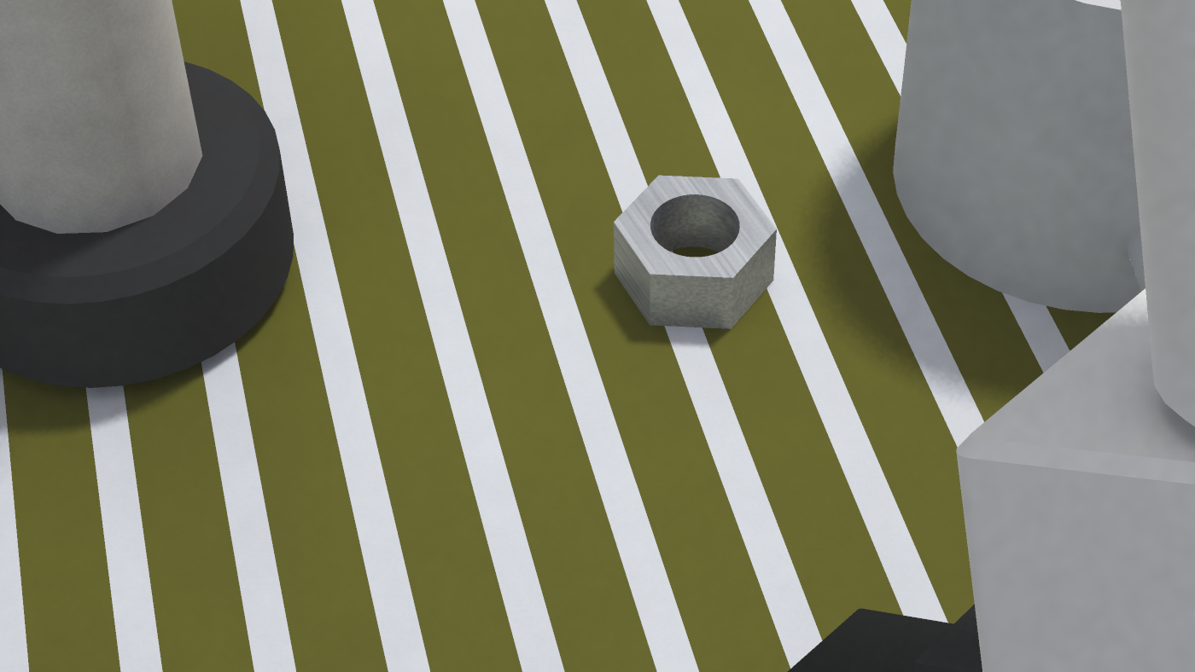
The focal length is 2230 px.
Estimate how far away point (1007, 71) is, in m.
0.47
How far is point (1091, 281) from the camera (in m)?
0.50
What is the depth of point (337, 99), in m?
0.56
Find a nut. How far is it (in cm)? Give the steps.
Pixel: (698, 224)
Opposite edges: (613, 248), (774, 255)
Apparent span = √((774 − 613)² + (255 − 248)²) = 161 px
True span ≈ 3.6 cm
Distance from the camera = focal length × true span ÷ apparent span = 2230 × 3.6 ÷ 161 = 49.9 cm
